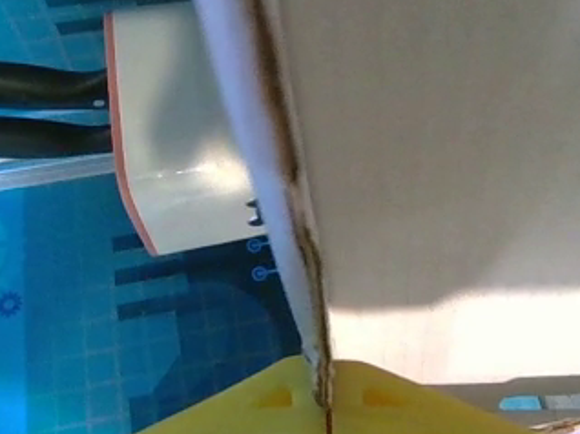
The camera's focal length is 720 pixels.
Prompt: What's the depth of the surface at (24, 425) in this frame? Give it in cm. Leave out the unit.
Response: 81.2

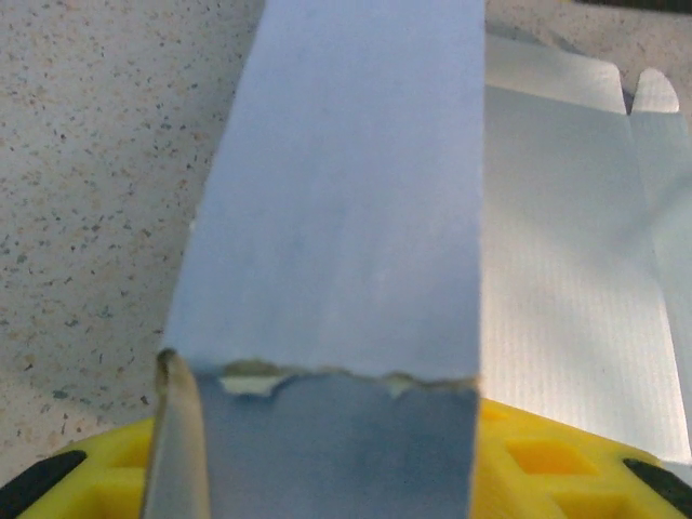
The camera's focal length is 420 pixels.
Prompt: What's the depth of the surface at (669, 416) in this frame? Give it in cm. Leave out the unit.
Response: 18.2

